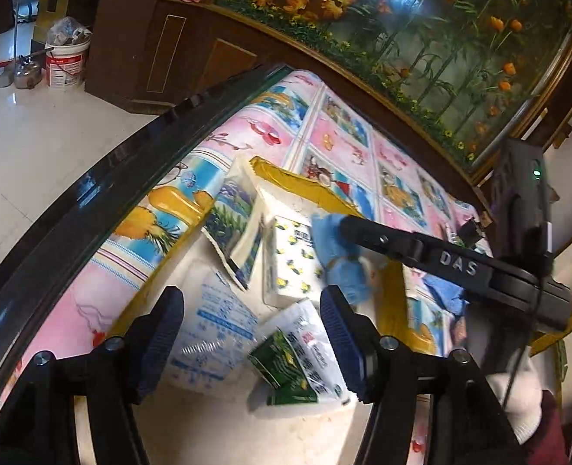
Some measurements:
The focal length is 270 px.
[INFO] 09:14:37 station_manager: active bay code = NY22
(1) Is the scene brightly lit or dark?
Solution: Fairly brightly lit
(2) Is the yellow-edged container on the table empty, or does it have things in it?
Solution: It has several items in it.
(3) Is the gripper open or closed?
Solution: Open
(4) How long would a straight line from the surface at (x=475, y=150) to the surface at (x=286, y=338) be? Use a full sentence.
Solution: The surface at (x=475, y=150) and the surface at (x=286, y=338) sit about 167.1cm from each other.
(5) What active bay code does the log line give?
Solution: The active bay code is NY22.
